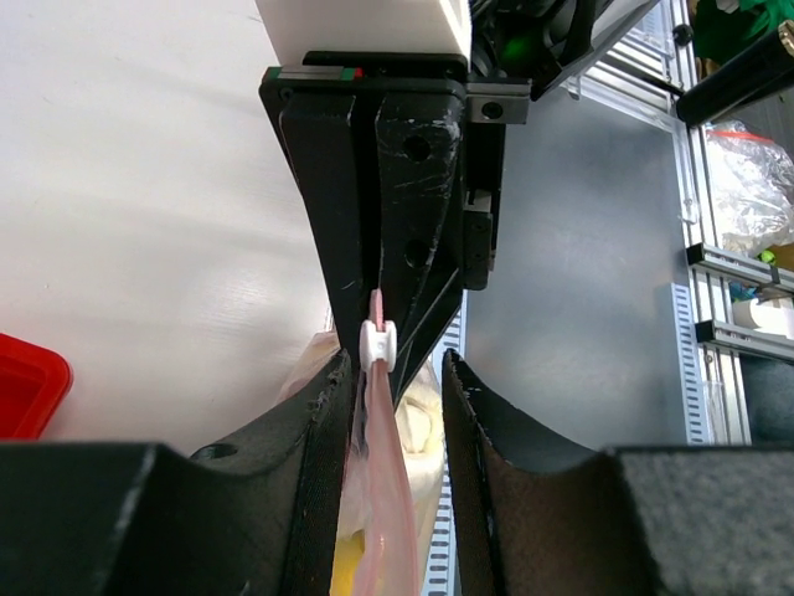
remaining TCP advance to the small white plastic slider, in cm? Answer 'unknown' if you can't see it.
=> 0.8
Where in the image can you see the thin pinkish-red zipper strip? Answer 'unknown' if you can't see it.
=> (385, 497)
